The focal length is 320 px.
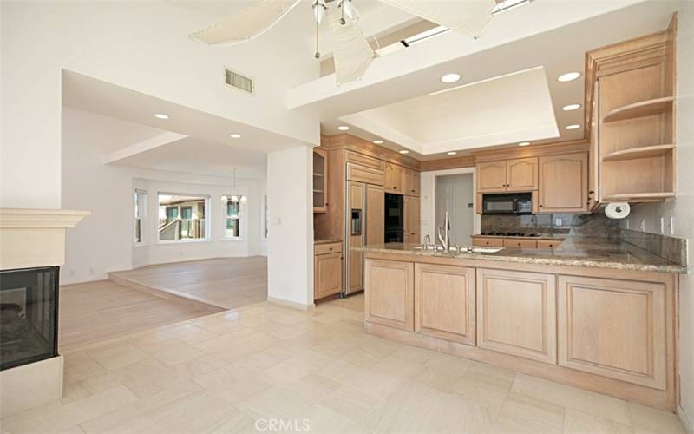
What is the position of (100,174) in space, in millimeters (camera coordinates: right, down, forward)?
(-5215, -907, 6797)

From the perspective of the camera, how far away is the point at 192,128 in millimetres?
3506

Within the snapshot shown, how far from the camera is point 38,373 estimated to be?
6.73 feet

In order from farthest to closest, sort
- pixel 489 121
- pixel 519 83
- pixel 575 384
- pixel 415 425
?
pixel 489 121 → pixel 519 83 → pixel 575 384 → pixel 415 425

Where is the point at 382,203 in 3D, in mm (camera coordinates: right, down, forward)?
(606, -232, 5551)

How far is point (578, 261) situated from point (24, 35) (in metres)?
3.90

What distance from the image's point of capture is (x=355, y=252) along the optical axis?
498 centimetres

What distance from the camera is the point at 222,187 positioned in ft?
32.0

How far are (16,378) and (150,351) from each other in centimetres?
98

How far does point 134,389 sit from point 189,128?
2500 mm

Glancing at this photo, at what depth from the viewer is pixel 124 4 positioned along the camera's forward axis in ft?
8.15

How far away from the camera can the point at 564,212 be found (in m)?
5.16

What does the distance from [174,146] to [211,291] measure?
253 cm

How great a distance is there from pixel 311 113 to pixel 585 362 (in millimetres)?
3542

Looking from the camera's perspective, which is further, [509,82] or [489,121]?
[489,121]

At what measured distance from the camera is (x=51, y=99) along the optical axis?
84.1 inches

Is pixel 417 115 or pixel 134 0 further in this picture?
pixel 417 115

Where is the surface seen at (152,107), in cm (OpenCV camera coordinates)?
(-173, -98, 286)

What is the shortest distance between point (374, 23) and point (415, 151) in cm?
292

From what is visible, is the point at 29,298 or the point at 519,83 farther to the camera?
the point at 519,83

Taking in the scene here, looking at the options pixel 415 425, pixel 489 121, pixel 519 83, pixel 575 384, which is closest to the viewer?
pixel 415 425

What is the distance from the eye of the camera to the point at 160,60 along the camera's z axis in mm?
2693

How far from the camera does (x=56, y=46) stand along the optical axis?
2172 mm
